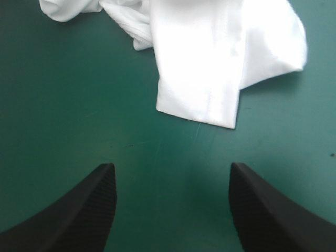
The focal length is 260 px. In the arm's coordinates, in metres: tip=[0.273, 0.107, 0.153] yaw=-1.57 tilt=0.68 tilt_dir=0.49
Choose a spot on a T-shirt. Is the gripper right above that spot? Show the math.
T-shirt: pixel (204, 69)
Spot straight below the gripper: (204, 179)
Error right in the image ≈ 0.003 m
Error up in the image ≈ 0.082 m
Image right, in the arm's axes = (cos(yaw), sin(yaw)) = (cos(-1.57), sin(-1.57)) = (0.001, -1.000)
Image up, in the arm's axes = (-sin(yaw), cos(yaw)) = (1.000, 0.001)
Move = error right × image right + error up × image up = 0.003 × (0.001, -1.000) + 0.082 × (1.000, 0.001) = (0.082, -0.003) m
Goal = tip + move = (0.273, 0.107) + (0.082, -0.003) = (0.355, 0.104) m
Length of the move = √(0.082² + (-0.003)²) = 0.082 m
Lined up (within 0.02 m)? 0.082 ≥ 0.02, so no
